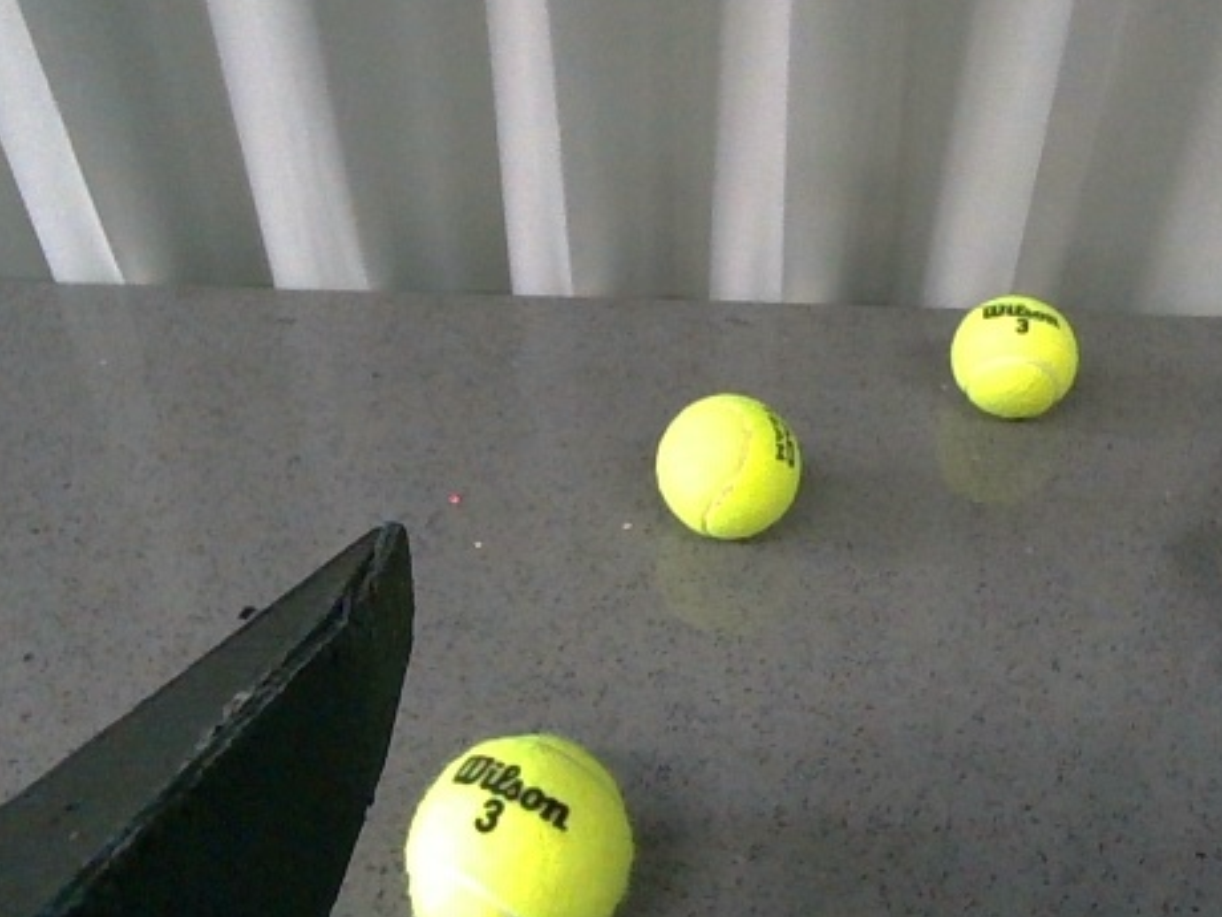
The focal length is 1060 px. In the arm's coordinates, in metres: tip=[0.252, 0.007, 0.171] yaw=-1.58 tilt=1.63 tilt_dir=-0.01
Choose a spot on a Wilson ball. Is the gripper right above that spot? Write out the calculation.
Wilson ball: at (522, 851)
Going straight down, the gripper lands: below the picture
Offset right in the picture ≈ -0.066 m
Offset up in the picture ≈ 0.127 m
Picture right, in the arm's axes = (cos(yaw), sin(yaw)) = (cos(-1.58), sin(-1.58)) = (-0.009, -1.000)
Picture up, in the arm's axes = (-sin(yaw), cos(yaw)) = (1.000, -0.009)
Move = offset right * picture right + offset up * picture up = -0.066 * (-0.009, -1.000) + 0.127 * (1.000, -0.009) = (0.128, 0.065) m
New position = tip + move = (0.252, 0.007) + (0.128, 0.065) = (0.380, 0.072) m
Length of the move = sqrt(0.128^2 + 0.065^2) = 0.144 m
Lined up (within 0.02 m)? 0.144 >= 0.02, so no
